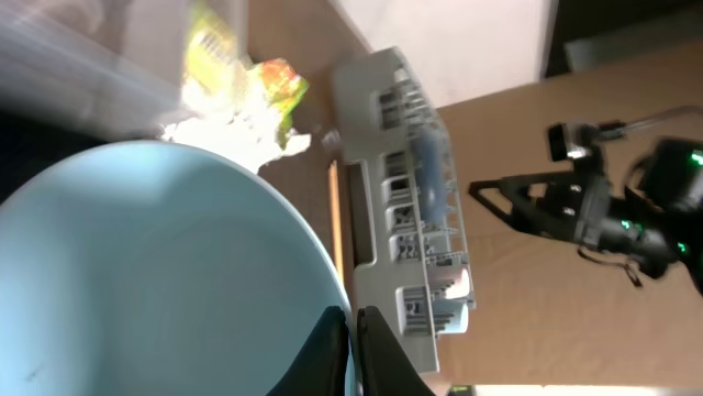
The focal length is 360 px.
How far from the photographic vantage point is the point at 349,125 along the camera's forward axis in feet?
1.746

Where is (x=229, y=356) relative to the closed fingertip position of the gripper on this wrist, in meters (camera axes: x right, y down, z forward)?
(-0.046, 0.026, 0.039)

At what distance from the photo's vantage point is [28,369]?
0.111m

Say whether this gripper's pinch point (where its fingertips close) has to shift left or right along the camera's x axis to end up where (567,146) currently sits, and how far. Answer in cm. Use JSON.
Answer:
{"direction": "right", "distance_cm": 22.5}

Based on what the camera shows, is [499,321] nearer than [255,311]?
No

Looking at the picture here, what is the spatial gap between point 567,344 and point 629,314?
0.164 meters

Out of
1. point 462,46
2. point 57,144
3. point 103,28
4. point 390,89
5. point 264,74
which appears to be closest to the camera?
point 57,144

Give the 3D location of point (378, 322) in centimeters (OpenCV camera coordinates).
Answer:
(0.5, 2.8, 8.1)

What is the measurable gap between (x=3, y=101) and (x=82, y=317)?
3.78 inches

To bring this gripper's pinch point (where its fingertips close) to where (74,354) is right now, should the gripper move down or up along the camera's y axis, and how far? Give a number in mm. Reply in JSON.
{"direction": "down", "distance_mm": 20}

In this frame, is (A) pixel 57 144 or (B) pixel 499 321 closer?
(A) pixel 57 144

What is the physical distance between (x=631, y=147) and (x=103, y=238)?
3.653 feet

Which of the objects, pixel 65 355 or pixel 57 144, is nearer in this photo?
pixel 65 355

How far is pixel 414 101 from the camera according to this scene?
2.380ft

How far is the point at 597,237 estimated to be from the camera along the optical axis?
1.114 ft

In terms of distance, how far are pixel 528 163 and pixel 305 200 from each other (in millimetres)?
811

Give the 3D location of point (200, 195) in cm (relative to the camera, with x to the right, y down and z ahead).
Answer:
(-5.3, -0.1, 12.3)

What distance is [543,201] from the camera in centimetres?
33.5

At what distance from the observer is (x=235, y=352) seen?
0.134m

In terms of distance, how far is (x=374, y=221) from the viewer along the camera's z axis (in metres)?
0.498

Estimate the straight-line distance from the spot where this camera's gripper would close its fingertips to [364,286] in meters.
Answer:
0.406

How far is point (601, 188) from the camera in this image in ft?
1.041

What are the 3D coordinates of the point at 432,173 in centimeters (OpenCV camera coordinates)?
(14.1, -4.6, 65.0)

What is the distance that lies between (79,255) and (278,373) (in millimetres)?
79

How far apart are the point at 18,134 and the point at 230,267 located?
121mm

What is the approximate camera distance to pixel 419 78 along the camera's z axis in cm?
94.3

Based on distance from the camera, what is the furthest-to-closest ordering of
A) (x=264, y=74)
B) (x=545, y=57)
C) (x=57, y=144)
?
(x=545, y=57) → (x=264, y=74) → (x=57, y=144)
